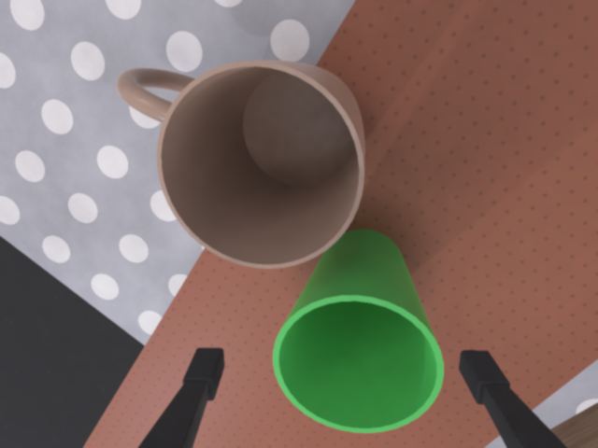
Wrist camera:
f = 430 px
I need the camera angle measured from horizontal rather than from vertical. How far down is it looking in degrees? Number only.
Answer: 66
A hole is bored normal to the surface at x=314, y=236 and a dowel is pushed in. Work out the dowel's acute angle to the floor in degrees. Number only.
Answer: 1
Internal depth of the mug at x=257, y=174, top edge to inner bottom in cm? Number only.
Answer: 10.4
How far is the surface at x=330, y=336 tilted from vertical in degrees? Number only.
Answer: 7
